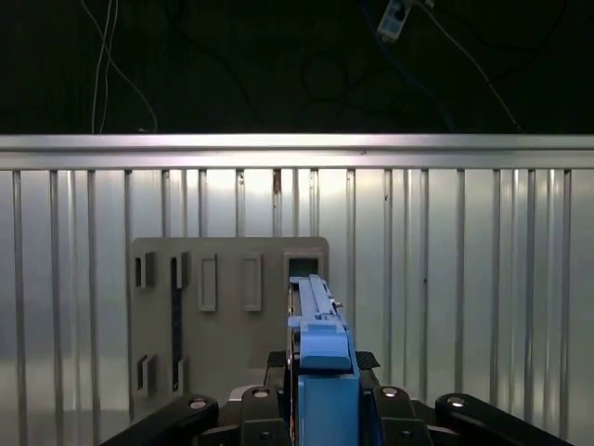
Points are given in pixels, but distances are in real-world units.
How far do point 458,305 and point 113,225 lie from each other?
384 millimetres

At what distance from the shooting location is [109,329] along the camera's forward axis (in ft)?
1.303

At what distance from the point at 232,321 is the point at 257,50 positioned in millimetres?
1070

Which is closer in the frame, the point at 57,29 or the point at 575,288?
the point at 575,288

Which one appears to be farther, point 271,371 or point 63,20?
point 63,20

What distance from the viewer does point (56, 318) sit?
0.396 meters

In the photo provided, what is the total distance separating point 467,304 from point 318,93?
983mm

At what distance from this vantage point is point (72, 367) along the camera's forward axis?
39.7 cm

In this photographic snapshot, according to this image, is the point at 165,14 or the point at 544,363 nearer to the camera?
the point at 544,363

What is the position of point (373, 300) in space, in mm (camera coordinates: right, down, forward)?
(86, 80, 400)

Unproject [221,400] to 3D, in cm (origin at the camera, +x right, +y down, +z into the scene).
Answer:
(-7.8, 18.4, 39.1)

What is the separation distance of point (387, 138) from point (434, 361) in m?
0.248

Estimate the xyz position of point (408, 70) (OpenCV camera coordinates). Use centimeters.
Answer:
(38.1, -52.4, 122.4)

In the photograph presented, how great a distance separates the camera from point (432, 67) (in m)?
1.226

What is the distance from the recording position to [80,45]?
1214mm

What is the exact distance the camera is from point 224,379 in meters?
0.392

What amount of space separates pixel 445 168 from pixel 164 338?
352mm

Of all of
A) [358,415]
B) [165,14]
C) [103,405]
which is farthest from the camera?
[165,14]

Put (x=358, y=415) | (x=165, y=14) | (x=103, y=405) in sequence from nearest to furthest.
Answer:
(x=358, y=415), (x=103, y=405), (x=165, y=14)

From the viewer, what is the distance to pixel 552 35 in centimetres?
123.8

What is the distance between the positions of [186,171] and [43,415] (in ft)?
1.014

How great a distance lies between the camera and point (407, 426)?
9.4 cm

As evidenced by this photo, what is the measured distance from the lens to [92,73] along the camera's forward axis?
1.216 m
